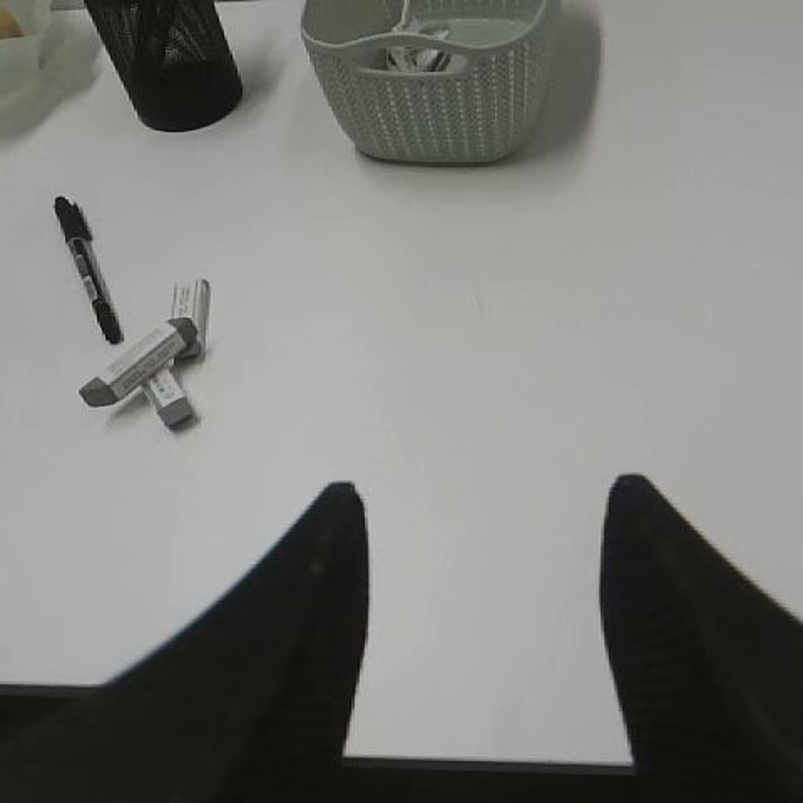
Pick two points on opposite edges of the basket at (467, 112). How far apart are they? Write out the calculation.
Physical span ≈ 13.9 cm
Edges: (320, 81), (547, 81)
Apparent span = 547 - 320 = 227 px
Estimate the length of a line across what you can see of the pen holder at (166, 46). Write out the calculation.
Physical span ≈ 7.4 cm
Edges: (120, 72), (223, 34)
Apparent span = √((223 - 120)² + (72 - 34)²) = 110 px
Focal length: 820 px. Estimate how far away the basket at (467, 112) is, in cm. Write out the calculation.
Distance = focal length × physical span / apparent span = 820 × 13.9 / 227 = 50.2 cm
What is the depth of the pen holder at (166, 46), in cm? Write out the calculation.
Distance = focal length × physical span / apparent span = 820 × 7.4 / 110 = 55.2 cm
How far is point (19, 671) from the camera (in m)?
0.35
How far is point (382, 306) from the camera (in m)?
0.46
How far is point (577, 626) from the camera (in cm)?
33.9
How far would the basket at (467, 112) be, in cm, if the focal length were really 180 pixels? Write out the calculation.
Distance = focal length × physical span / apparent span = 180 × 13.9 / 227 = 11.0 cm
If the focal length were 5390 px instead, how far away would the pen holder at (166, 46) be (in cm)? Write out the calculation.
Distance = focal length × physical span / apparent span = 5390 × 7.4 / 110 = 362.6 cm
